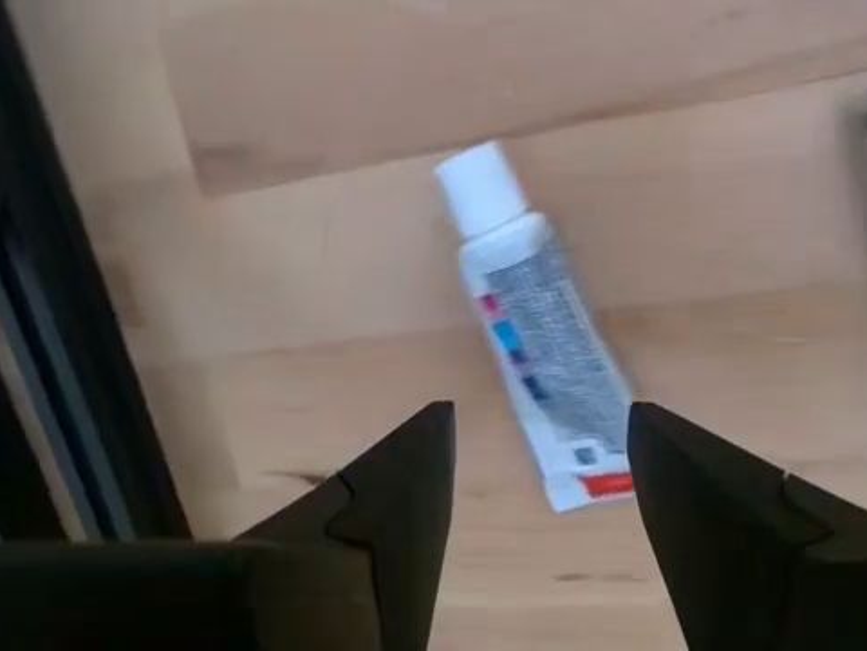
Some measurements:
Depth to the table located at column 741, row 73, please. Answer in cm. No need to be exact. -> ~13 cm
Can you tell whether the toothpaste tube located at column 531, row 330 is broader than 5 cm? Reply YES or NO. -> NO
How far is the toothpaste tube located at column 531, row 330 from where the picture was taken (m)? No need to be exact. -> ~0.15 m
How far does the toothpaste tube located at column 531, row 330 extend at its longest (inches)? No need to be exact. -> ~4 in
